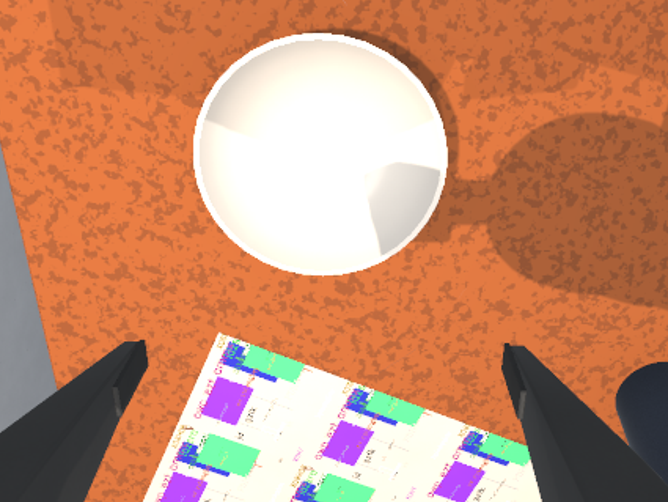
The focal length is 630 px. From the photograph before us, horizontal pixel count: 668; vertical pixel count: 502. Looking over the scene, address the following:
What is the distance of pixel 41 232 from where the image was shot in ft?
1.215

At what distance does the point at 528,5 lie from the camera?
12.06 inches

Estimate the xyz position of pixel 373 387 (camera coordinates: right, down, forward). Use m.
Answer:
(0.026, 0.088, 0.414)

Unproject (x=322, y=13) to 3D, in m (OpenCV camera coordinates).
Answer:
(-0.006, -0.121, 0.312)

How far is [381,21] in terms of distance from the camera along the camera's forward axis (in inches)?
12.30

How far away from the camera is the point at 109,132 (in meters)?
0.343

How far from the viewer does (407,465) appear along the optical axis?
441 millimetres

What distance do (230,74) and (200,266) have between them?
0.124 meters

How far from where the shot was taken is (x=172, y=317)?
393 mm

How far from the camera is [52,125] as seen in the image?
0.342 metres

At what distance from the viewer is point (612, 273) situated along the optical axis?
373 mm
